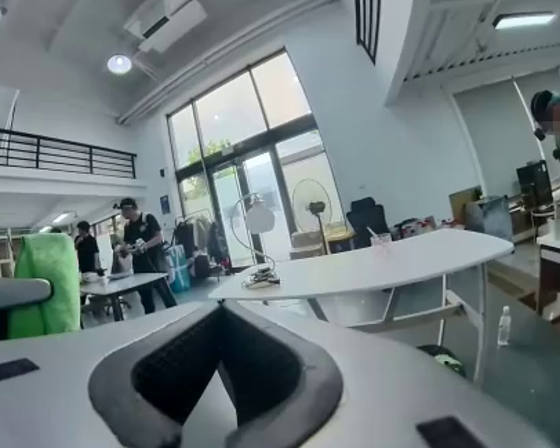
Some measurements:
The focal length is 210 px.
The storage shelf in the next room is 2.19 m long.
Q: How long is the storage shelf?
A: The storage shelf is 2.19 m long.
Q: Are the camera and the spot at column 134, row 112 less than 2 meters apart?
A: No.
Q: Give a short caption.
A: Bright workshop with people at a table
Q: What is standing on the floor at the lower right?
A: A clear plastic bottle
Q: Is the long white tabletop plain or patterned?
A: Plain
